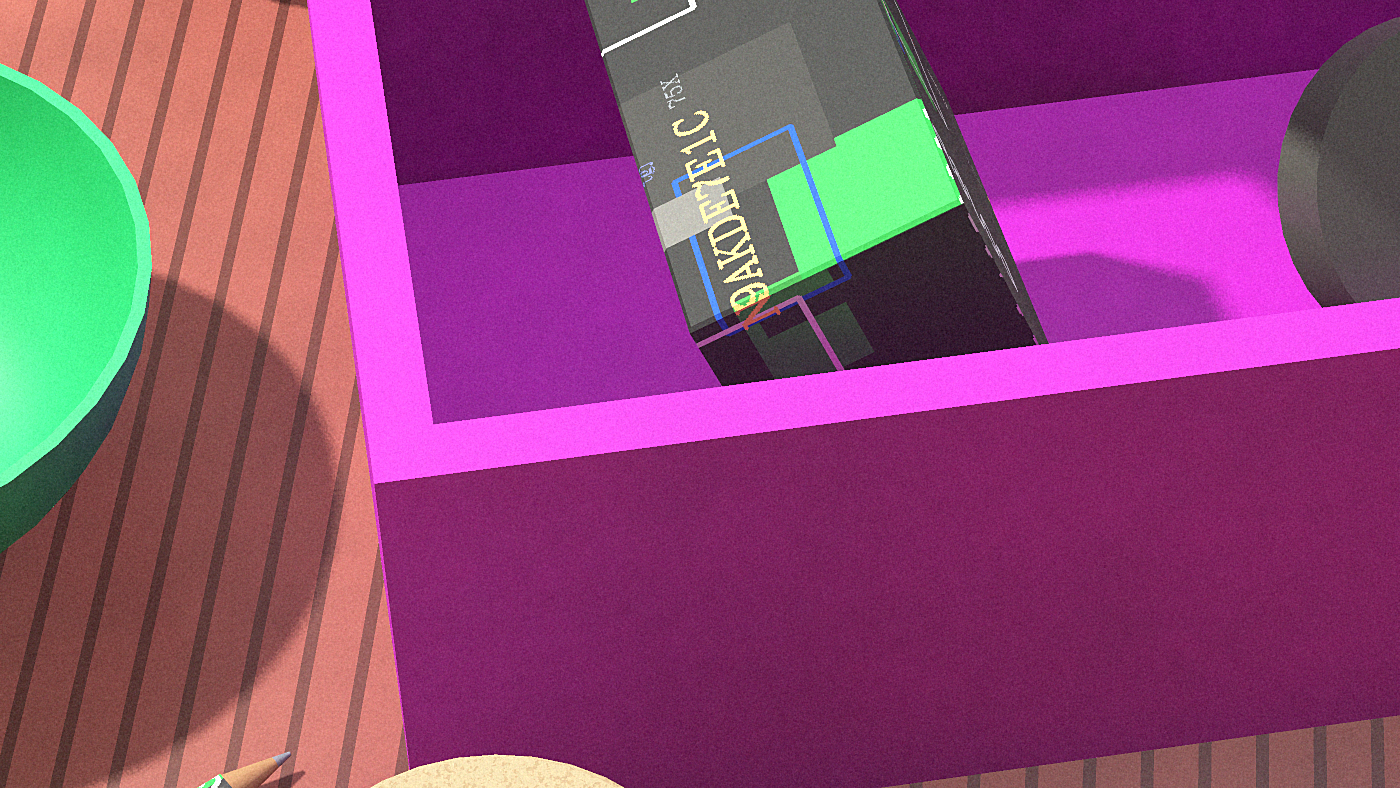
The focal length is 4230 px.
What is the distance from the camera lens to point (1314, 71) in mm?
1014

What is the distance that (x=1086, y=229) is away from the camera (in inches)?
38.66

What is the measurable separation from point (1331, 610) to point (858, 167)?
13.4 cm

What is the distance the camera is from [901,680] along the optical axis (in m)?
0.856

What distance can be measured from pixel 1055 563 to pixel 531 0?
205 millimetres

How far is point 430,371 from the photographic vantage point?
0.958m

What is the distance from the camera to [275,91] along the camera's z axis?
102.2 centimetres

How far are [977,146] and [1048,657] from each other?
7.13 inches

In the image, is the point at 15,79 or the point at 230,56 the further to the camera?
the point at 230,56

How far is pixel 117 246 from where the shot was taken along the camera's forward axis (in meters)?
0.928

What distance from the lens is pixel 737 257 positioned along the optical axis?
2.730ft

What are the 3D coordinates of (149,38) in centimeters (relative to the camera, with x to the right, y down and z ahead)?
(-13.5, -8.7, 103.4)

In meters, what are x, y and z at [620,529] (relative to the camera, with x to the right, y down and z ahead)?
(-0.015, 0.026, 0.806)

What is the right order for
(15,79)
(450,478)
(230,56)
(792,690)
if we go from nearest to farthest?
(450,478) → (792,690) → (15,79) → (230,56)

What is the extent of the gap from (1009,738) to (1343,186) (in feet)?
0.438

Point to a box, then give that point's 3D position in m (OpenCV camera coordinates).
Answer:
(809, 186), at (0.022, -0.041, 0.837)

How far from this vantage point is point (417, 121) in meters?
0.981

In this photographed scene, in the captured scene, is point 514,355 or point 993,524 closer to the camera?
point 993,524
